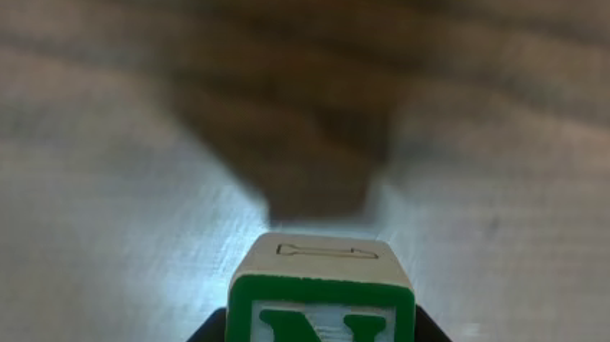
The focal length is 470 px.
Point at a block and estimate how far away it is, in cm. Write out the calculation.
Location: (320, 328)
Edges: (226, 329), (413, 333)
Span in pixels = √((413 - 226)² + (333 - 329)²) = 187 px
Actual span ≈ 3.0 cm
Distance = focal length · actual span / span in pixels = 470 · 3.0 / 187 = 7.5 cm
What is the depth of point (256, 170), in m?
0.11
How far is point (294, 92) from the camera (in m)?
0.11
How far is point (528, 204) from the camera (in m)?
0.12
